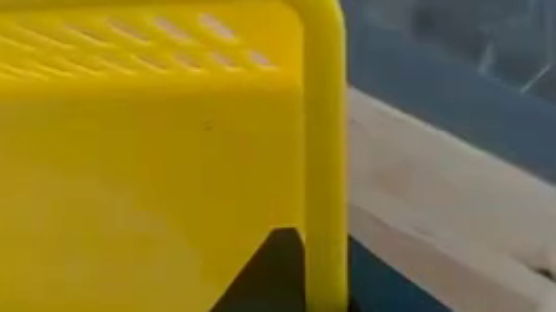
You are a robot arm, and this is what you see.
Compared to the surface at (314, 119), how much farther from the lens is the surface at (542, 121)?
~9.3 in
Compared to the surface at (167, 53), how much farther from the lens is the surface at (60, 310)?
~0.8 in
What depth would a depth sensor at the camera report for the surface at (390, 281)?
~3.4 in
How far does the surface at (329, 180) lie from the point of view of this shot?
~3.2 in
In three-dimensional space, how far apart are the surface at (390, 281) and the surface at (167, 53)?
~2.9 in
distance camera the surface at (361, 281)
~3.4 in
